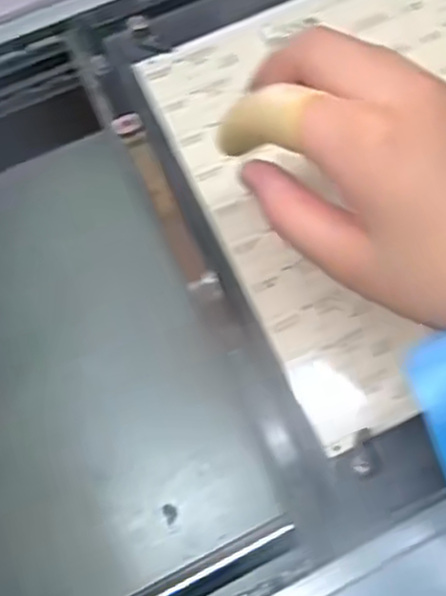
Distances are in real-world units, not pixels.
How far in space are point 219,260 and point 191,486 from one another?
145 mm

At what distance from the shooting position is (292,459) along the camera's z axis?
1.002ft

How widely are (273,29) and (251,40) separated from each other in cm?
1.2

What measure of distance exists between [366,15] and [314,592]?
27.3 cm

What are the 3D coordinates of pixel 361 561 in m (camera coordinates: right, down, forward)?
(0.057, 0.107, 0.300)

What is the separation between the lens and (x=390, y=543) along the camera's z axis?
0.301m

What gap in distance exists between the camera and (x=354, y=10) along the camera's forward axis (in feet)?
1.206

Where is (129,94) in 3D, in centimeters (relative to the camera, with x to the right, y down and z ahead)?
(-4.5, -10.1, 37.0)

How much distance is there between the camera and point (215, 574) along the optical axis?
400 millimetres

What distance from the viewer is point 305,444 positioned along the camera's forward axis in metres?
0.312

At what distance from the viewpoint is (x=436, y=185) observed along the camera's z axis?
21.1cm

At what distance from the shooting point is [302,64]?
0.240 meters

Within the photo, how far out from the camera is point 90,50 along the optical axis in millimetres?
369

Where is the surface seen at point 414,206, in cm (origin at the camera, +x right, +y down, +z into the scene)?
(5.7, -2.7, 21.4)

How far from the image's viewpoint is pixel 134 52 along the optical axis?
37.2 cm
